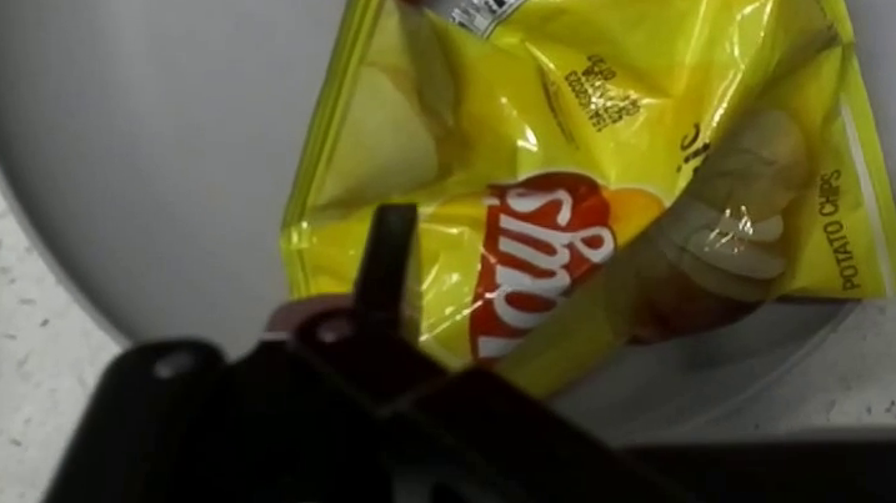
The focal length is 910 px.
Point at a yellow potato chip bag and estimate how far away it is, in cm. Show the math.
Position in the image: (616, 125)
Edges: (287, 208), (852, 44)
Apparent span = sqrt((852 - 287)**2 + (208 - 44)**2) = 588 px
Real span ~ 14.6 cm
Depth = focal length * real span / apparent span = 910 * 14.6 / 588 = 22.6 cm
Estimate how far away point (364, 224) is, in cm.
20.4
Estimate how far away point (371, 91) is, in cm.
18.7
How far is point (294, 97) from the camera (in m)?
0.236
